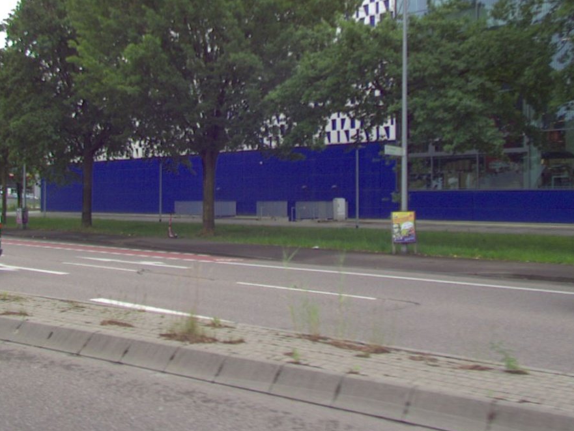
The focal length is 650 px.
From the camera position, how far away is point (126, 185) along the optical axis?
56070 mm

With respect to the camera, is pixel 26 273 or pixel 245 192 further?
pixel 245 192

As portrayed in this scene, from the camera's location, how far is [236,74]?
24723mm

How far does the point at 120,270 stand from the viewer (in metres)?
14.9

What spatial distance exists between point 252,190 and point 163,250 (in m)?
23.2

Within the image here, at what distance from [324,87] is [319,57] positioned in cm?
140

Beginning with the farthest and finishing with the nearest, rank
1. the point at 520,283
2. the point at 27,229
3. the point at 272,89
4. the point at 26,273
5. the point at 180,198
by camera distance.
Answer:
the point at 180,198
the point at 272,89
the point at 520,283
the point at 26,273
the point at 27,229

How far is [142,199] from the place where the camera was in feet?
180

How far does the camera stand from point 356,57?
21.1 metres

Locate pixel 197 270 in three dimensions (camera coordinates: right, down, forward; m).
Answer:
(-2.16, 1.27, 15.43)

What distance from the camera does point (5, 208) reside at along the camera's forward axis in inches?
451

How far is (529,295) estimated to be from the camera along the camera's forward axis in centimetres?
1180

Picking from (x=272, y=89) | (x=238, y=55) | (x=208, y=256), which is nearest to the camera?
(x=208, y=256)

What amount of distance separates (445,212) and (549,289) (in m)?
25.5

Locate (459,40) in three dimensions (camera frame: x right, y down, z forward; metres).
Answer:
(5.89, -5.86, 22.80)

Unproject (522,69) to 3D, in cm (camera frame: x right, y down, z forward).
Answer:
(800, -486, 2298)

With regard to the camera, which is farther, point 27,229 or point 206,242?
point 206,242

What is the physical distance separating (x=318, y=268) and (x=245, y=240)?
11.5 metres

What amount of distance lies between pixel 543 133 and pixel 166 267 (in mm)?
13789

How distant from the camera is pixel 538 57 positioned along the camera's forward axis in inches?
772

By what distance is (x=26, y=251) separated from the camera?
11719mm

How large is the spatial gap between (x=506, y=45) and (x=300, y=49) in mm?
8101

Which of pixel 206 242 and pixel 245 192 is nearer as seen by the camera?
pixel 206 242
